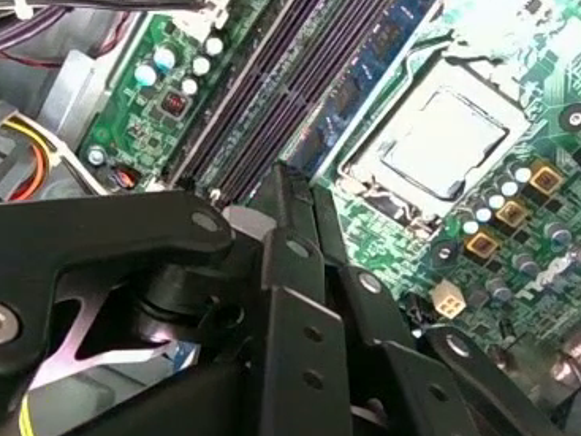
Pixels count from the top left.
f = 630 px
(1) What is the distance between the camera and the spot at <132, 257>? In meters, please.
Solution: 0.099 m
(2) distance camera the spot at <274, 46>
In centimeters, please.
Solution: 23.0 cm
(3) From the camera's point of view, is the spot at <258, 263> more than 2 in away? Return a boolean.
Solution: true
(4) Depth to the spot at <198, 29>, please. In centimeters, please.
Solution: 20.8 cm
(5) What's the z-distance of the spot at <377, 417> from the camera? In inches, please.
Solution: 3.8 in
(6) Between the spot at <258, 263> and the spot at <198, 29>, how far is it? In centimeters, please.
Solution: 11.7 cm
